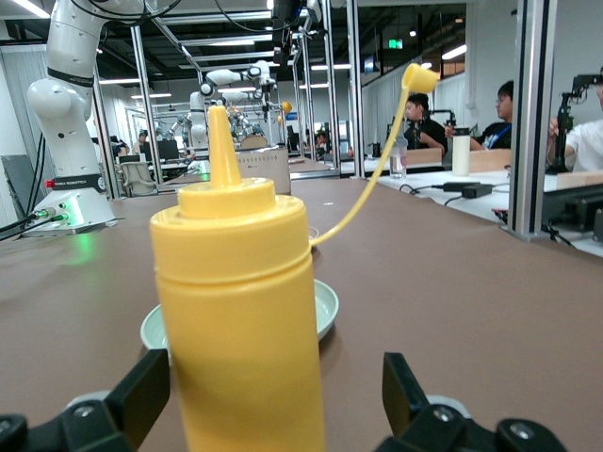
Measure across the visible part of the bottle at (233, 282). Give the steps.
Actual size ≈ 5.5 cm
Opposite edges: (158, 290), (312, 274)
Size in pixels = √((312 − 158)² + (290 − 274)²) = 155 px
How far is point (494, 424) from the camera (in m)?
0.235
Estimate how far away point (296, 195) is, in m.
1.349
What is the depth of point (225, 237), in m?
0.112
